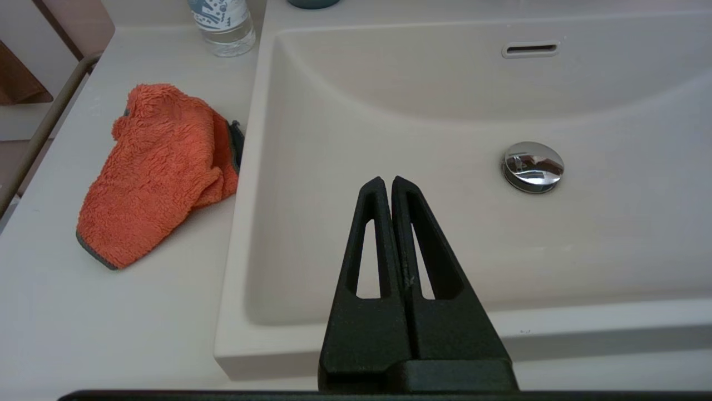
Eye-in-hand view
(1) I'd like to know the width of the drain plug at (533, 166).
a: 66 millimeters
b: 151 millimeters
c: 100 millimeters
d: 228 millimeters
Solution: a: 66 millimeters
